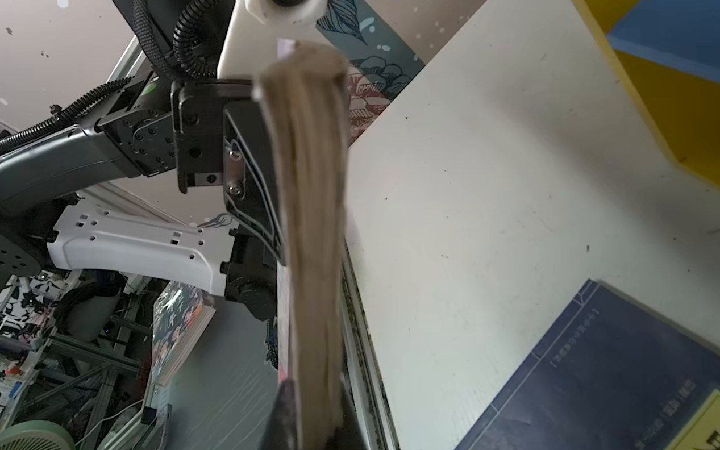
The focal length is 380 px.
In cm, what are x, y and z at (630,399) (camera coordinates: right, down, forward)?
(16.4, 9.8, 27.5)

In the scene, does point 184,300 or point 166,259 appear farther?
point 184,300

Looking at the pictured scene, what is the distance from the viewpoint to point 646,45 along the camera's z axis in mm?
209

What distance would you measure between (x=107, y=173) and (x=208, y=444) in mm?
445

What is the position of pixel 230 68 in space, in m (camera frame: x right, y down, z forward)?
(-0.072, -0.081, 0.195)

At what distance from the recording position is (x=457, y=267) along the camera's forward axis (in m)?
0.414

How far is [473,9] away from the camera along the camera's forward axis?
0.655 m

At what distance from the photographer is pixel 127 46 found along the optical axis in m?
0.560

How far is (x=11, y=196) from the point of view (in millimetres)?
313

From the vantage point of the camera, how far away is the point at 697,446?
0.247 meters

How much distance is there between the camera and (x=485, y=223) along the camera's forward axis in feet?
1.359

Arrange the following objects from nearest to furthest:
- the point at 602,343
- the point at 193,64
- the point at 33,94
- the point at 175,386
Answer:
1. the point at 193,64
2. the point at 602,343
3. the point at 33,94
4. the point at 175,386

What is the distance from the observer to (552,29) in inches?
18.27

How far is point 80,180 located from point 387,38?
52.9 cm

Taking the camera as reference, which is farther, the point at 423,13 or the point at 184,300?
the point at 184,300

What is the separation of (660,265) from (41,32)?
2.636 ft

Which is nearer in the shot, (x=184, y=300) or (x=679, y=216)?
(x=679, y=216)

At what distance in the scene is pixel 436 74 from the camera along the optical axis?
59.1 cm

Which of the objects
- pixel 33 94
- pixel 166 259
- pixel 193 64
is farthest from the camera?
pixel 33 94

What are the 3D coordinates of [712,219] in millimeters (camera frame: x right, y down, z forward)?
(232, -7, 291)

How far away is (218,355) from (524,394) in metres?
0.531

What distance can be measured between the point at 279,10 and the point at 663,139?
0.919 feet

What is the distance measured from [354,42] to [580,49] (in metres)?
0.350
